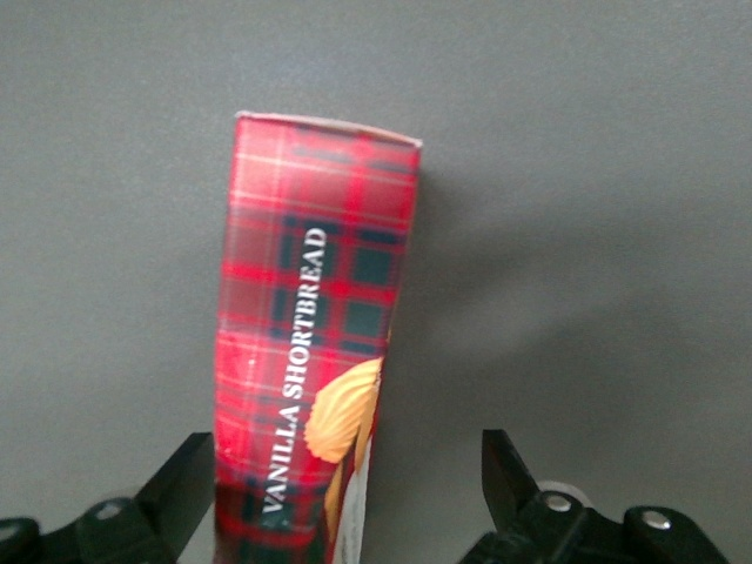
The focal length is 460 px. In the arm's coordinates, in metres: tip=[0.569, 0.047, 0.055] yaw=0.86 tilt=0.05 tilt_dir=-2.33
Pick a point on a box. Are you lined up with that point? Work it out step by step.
Box: pixel (348, 471)
Where the gripper would land: (345, 434)
Gap right in the image ~ 0.007 m
Gap up in the image ~ 0.015 m (as if seen from straight overhead; perspective puts the point's pixel below the landing spot)
Image right, in the arm's axes = (cos(yaw), sin(yaw)) = (cos(0.86), sin(0.86)) = (0.652, 0.758)
Image up, in the arm's axes = (-sin(yaw), cos(yaw)) = (-0.758, 0.652)
Move = gap right * image right + gap up * image up = 0.007 * (0.652, 0.758) + 0.015 * (-0.758, 0.652) = (-0.007, 0.015) m
New position = tip + move = (0.569, 0.047) + (-0.007, 0.015) = (0.562, 0.062) m
Length of the move = sqrt((-0.007)**2 + 0.015**2) = 0.017 m
Lined up (within 0.02 m)? 0.017 < 0.02, so yes
